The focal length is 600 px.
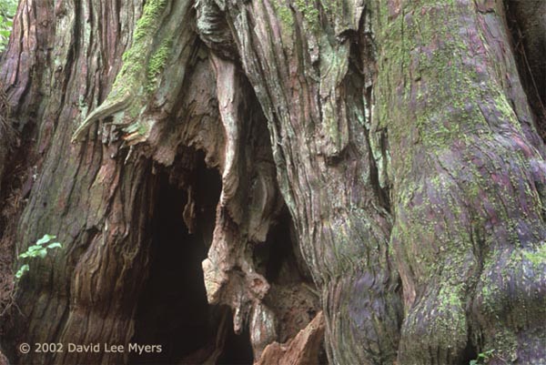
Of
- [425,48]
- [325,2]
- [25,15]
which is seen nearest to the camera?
[425,48]

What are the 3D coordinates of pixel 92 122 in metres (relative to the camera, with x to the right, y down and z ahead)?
(-1.35, -0.45, 4.47)

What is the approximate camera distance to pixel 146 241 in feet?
17.6

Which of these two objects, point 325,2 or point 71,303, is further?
point 71,303

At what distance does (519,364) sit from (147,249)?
372 cm

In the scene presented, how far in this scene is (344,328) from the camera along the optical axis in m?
3.20

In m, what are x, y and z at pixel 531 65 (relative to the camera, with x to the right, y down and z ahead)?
(1.72, -0.77, 3.98)

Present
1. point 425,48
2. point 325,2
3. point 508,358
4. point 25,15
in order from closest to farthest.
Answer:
point 508,358 → point 425,48 → point 325,2 → point 25,15

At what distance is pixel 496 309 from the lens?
242 centimetres

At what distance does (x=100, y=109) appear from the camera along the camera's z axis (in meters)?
4.49

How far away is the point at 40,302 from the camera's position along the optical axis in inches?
197

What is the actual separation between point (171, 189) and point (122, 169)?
64 centimetres

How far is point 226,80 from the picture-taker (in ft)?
15.7

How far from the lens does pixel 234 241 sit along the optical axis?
4.61 metres

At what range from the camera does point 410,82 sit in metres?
3.14

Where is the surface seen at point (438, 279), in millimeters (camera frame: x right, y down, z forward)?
(733, 432, 2658)

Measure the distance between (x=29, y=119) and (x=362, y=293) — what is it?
3.79 meters

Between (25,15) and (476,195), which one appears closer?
(476,195)

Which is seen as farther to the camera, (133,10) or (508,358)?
(133,10)

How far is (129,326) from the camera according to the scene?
5.32 m

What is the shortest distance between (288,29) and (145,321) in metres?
3.57

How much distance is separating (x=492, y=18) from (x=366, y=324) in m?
1.83

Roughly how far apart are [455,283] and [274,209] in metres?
2.38
